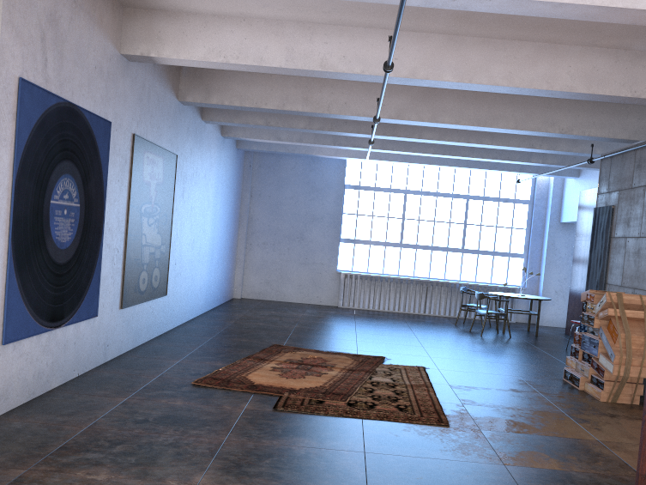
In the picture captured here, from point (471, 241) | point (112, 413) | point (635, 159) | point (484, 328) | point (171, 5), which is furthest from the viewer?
point (471, 241)

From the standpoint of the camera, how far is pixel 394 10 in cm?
770

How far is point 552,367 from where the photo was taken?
1131cm

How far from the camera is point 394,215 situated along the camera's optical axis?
18.7 metres

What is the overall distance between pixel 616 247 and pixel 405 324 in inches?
223

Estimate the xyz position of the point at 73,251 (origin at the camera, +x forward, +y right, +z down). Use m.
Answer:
(7.48, -2.44, 0.10)

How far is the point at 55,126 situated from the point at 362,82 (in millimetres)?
5468

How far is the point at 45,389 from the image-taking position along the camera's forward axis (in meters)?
7.05

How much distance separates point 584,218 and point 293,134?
6401mm

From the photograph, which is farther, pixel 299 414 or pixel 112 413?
pixel 299 414

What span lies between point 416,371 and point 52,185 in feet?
16.8

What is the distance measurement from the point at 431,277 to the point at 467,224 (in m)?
1.56

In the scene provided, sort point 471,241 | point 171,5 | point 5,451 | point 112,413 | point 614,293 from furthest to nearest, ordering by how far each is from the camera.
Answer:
point 471,241 → point 614,293 → point 171,5 → point 112,413 → point 5,451

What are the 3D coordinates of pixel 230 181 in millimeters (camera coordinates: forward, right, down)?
(16639, -2012, -1317)

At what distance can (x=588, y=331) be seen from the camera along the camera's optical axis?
9.82 m

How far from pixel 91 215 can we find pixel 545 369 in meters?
6.84

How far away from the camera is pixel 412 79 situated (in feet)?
27.7

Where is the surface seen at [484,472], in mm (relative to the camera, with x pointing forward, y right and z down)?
(5619, 1216, 1730)

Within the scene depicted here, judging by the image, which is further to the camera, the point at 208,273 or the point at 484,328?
the point at 484,328

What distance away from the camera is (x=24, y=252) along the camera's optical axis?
6.35 m

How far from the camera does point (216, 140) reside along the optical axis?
1464 cm

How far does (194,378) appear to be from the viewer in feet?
27.2

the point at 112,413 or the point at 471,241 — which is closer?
the point at 112,413
